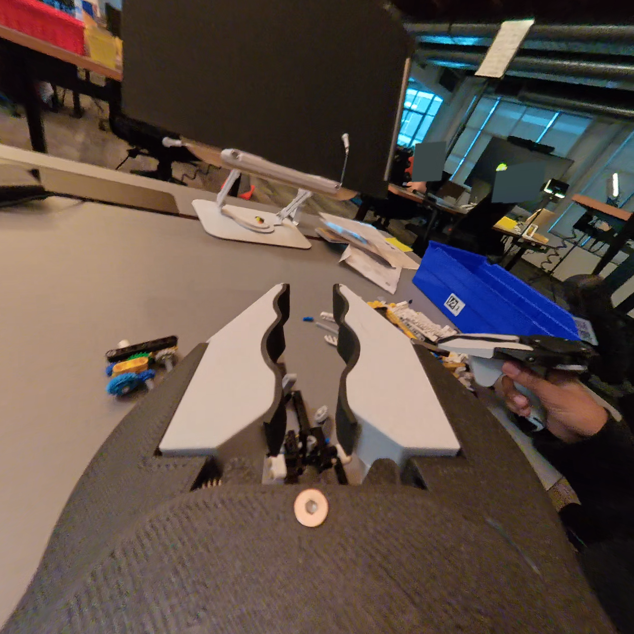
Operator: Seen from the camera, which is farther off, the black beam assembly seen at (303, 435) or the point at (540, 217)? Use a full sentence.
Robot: Of the black beam assembly seen at (303, 435) and the point at (540, 217), the one sitting further away is the point at (540, 217).
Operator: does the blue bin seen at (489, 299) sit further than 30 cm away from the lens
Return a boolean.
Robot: true
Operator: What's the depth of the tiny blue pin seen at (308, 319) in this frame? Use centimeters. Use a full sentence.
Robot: From where the picture was taken, the tiny blue pin seen at (308, 319) is about 39.9 cm away.
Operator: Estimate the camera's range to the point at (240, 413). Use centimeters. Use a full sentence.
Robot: Measured from the camera, the point at (240, 413) is 7.1 cm away.
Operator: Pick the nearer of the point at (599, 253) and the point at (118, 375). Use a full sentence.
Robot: Comparing how far the point at (599, 253) and the point at (118, 375) are from the camera, the nearer is the point at (118, 375).
